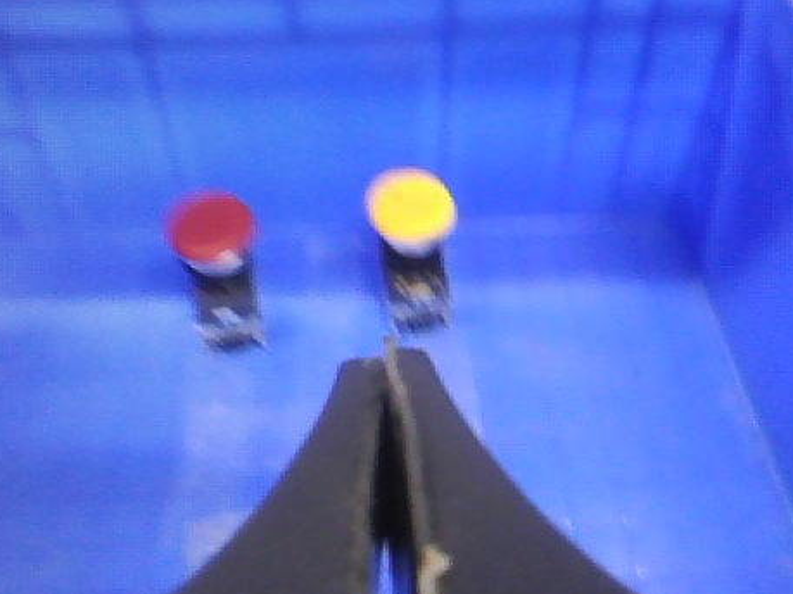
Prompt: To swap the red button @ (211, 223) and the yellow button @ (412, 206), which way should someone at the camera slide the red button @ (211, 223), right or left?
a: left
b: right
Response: b

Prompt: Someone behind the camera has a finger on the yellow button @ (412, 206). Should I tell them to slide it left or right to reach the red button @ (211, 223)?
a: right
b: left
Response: b

